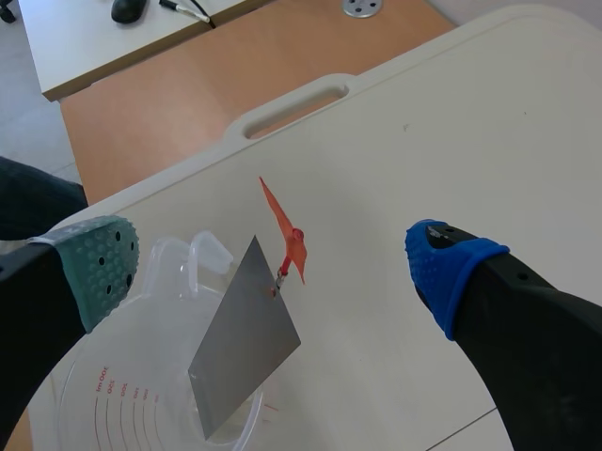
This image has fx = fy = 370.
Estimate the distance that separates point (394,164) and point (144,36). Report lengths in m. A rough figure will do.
0.66 meters
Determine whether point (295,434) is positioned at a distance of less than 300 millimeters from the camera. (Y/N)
Y
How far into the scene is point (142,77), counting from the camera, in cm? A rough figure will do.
68 centimeters
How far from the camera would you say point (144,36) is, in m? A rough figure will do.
0.71 meters
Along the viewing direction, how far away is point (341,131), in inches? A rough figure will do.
12 inches
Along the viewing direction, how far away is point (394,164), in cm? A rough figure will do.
29 centimeters
